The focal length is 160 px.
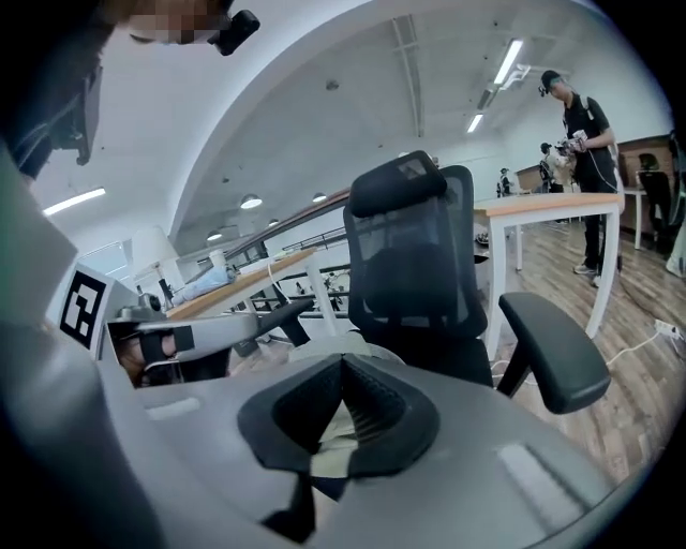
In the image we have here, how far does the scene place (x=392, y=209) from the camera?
21.78 inches

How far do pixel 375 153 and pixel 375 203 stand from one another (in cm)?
514.7

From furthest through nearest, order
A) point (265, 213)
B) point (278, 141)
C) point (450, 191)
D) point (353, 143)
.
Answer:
1. point (265, 213)
2. point (353, 143)
3. point (278, 141)
4. point (450, 191)

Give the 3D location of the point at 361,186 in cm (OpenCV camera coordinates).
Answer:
(6.9, -33.2, 55.6)

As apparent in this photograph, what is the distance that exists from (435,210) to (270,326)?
599 mm

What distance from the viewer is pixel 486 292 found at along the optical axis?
118.5 centimetres

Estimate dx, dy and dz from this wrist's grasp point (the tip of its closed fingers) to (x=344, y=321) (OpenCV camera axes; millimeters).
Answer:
(17, 269, 1007)

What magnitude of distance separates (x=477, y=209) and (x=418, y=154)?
30.9 centimetres

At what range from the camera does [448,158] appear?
3.971 meters

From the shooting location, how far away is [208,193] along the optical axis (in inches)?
133.34

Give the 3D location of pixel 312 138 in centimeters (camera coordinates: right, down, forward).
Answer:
(-73.0, -325.3, 315.8)

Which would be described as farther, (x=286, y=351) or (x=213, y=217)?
(x=213, y=217)

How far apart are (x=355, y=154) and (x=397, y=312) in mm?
5376

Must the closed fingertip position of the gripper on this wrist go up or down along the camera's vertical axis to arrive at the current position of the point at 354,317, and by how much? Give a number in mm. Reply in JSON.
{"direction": "down", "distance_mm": 118}

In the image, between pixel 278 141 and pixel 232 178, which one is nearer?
pixel 278 141

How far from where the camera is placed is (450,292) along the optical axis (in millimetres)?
423

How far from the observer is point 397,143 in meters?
3.952

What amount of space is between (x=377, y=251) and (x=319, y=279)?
40.6 cm

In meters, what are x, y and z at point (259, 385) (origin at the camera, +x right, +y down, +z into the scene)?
(-0.039, 0.052, 0.063)

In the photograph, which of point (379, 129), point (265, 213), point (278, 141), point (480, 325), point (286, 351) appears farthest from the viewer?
point (265, 213)

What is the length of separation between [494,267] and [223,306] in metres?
0.939

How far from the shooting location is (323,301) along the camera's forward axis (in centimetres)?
88.9

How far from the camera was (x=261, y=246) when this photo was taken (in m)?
1.224

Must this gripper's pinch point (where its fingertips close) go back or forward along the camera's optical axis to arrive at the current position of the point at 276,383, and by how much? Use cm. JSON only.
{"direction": "back", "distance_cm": 4.0}

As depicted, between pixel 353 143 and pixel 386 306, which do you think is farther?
pixel 353 143

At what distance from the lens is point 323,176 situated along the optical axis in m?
4.909

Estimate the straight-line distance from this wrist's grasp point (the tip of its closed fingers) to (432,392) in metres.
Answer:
0.068
